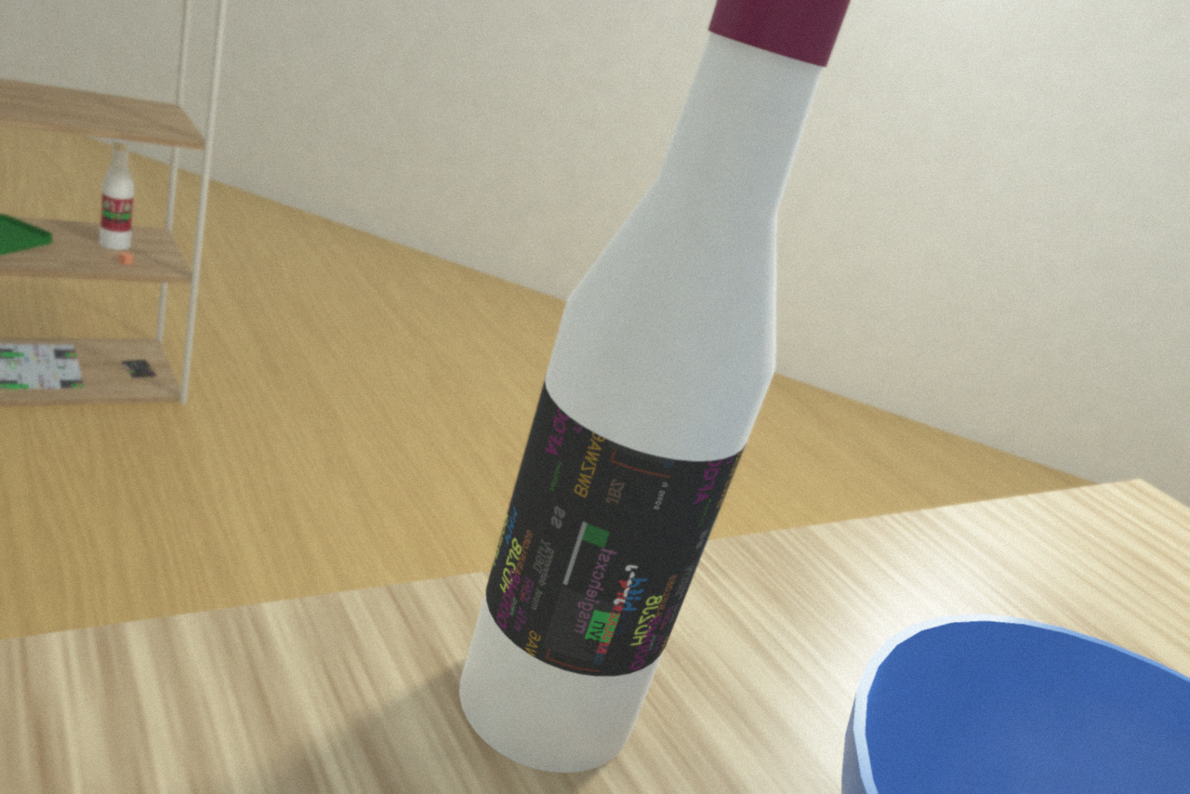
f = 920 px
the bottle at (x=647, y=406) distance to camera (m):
0.23
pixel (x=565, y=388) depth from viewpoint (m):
0.24
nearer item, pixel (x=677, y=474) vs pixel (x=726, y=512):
pixel (x=677, y=474)
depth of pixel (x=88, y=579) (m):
1.56
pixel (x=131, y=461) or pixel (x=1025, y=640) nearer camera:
pixel (x=1025, y=640)
